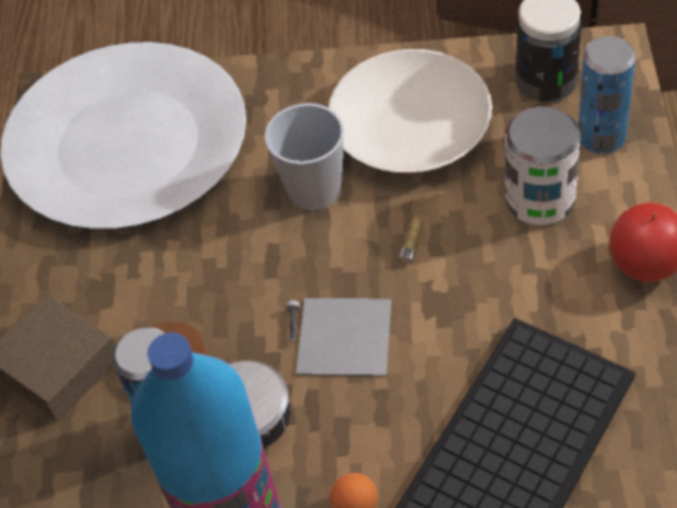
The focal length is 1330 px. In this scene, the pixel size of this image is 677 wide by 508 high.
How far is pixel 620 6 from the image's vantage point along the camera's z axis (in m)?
2.492

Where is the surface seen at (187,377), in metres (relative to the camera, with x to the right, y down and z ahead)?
(-0.108, 0.088, 0.970)

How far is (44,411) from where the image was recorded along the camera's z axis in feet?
4.269

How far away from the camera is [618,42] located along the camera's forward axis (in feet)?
4.381

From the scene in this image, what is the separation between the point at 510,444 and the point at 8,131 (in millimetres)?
662

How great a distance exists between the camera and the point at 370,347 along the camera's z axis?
51.46 inches

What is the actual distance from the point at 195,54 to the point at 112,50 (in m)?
0.098

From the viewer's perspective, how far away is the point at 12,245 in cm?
142.8

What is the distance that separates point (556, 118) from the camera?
4.316ft

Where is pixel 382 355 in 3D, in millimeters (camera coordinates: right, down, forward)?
(43, 99, 1300)

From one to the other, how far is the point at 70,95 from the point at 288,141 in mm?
287

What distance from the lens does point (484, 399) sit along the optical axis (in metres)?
1.246

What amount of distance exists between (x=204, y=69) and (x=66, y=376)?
41.8 centimetres

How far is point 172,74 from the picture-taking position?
1.535 meters

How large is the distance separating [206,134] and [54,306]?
273 millimetres

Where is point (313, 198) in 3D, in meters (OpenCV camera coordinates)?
(-0.026, -0.058, 1.396)

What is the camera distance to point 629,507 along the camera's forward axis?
1187 millimetres
